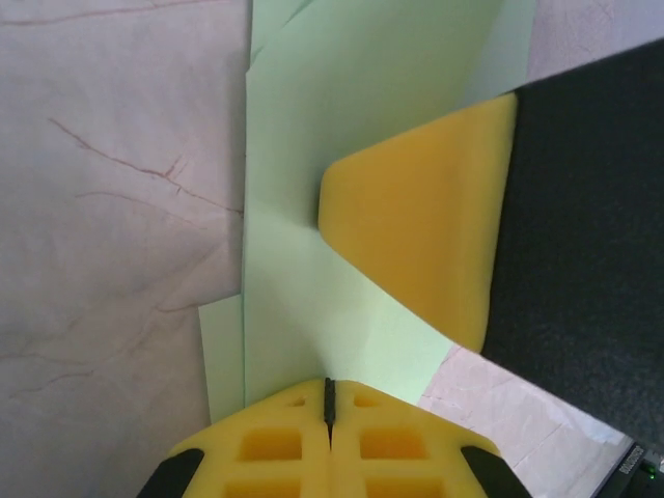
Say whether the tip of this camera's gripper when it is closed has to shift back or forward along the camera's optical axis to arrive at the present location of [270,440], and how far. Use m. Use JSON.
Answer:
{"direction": "back", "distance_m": 0.023}

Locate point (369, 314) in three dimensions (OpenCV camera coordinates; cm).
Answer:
(1.1, 1.6, 9.9)

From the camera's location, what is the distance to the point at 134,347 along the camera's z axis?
66 mm

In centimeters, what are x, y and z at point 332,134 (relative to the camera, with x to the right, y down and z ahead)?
(0.1, -2.4, 8.3)

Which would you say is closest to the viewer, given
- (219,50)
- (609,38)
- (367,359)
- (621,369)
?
(621,369)

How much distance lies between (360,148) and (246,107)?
0.028 m

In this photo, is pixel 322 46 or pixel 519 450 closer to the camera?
pixel 322 46

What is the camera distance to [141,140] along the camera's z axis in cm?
6.1

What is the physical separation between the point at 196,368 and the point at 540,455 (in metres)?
0.197

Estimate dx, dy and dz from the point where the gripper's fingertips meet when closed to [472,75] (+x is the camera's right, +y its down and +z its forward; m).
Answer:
(0.039, -0.083, 0.017)

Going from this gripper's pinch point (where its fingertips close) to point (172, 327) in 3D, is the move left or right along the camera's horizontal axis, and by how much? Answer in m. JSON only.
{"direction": "left", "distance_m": 0.027}

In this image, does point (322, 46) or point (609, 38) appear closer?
point (322, 46)

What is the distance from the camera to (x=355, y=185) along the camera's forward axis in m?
0.071

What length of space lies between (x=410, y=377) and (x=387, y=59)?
0.083m

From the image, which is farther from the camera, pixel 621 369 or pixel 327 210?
pixel 327 210

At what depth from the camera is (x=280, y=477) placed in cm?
5.7

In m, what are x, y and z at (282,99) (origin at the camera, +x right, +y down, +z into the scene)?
(-0.008, -0.028, 0.075)

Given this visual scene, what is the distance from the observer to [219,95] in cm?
6.7

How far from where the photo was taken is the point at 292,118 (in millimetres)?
77

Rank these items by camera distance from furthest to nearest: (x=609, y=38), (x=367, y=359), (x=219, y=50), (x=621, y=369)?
1. (x=609, y=38)
2. (x=367, y=359)
3. (x=219, y=50)
4. (x=621, y=369)

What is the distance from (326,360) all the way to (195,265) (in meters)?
0.039

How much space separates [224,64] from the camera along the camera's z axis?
0.219ft

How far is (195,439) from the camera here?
65 millimetres

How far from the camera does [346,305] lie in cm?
9.4

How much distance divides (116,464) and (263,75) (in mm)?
71

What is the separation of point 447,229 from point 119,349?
0.054m

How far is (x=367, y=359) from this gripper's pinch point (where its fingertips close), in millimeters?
16
